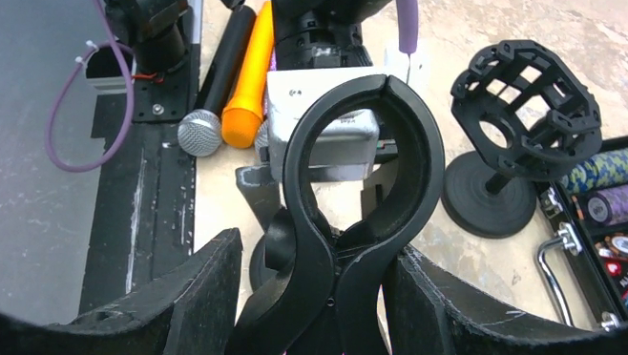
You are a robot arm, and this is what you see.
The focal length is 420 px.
(1) How far is the clip located at column 324, row 280 from where the picture was taken? Report lengths in centimetres.
Solution: 11.3
(2) How far is pixel column 288, row 55 from where the picture was taken? Report lengths in centimetres.
Solution: 24.7
(3) How far is pixel column 351, row 49 from where the picture was taken? Report lengths in centimetres.
Solution: 24.5
(4) How far is pixel column 13, row 125 from where the picture was taken? Report lengths in centimetres.
Solution: 51.3
(5) How far is pixel column 560, row 261 from where the picture was taken? Report lengths in centimetres.
Solution: 45.1
(6) How far is pixel column 85, row 271 from where the picture was taken? Report lengths in centimetres.
Solution: 43.3
(7) What's the length of the vector from pixel column 560, row 261 to pixel column 10, row 181? Report lengths in centimetres.
Solution: 63.2
